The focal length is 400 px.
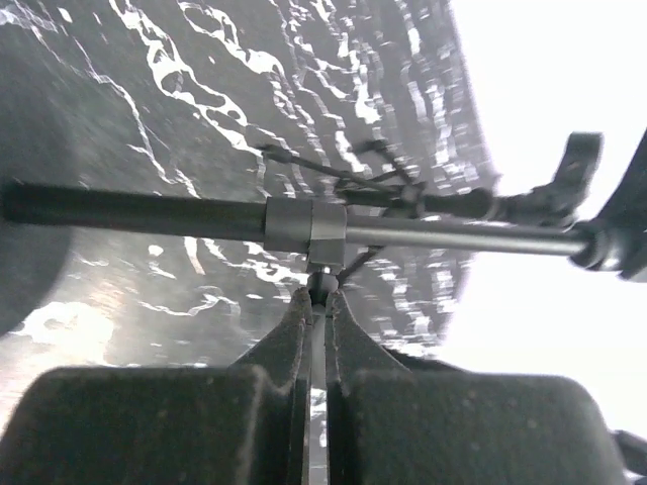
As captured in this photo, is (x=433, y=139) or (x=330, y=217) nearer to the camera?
(x=330, y=217)

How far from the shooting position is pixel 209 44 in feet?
0.855

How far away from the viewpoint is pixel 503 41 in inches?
22.56

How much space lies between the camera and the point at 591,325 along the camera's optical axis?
57.5 cm

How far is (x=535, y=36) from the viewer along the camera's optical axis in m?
0.547

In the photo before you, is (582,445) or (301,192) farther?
(301,192)

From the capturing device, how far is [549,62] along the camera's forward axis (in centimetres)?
56.8

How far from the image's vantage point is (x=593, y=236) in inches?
6.80

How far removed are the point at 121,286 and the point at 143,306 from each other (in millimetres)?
20

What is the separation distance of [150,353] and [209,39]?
21.1 centimetres

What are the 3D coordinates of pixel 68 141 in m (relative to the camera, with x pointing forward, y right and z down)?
(0.207, -0.135, -0.055)

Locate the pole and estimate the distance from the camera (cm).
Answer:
[152, 212], 14.4 cm

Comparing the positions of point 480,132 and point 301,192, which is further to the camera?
point 480,132

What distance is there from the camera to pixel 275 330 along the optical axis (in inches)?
4.02

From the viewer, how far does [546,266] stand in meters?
0.654

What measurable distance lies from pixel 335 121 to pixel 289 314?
28.8 centimetres

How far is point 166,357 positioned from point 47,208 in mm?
154

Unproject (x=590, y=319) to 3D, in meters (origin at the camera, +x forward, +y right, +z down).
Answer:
(0.579, 0.394, 0.108)
